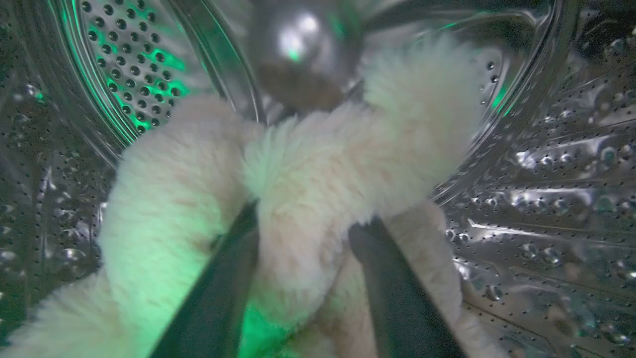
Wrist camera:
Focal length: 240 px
whats closer to the camera the spot at (x=501, y=65) or the spot at (x=282, y=25)
The spot at (x=282, y=25)
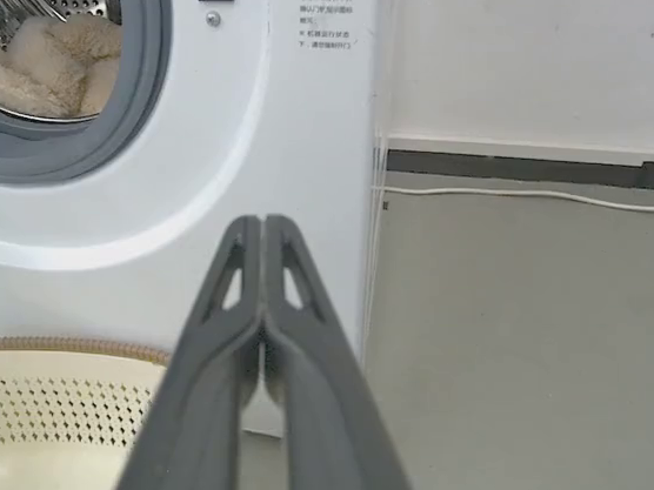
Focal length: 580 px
whats closer to the camera the spot at (x=641, y=41) or the spot at (x=426, y=142)
The spot at (x=641, y=41)
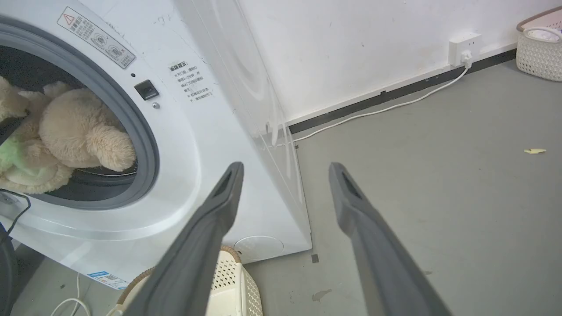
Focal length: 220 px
whats closer to the camera the spot at (x=272, y=293) or the grey gasket seen at (x=147, y=145)
The grey gasket seen at (x=147, y=145)
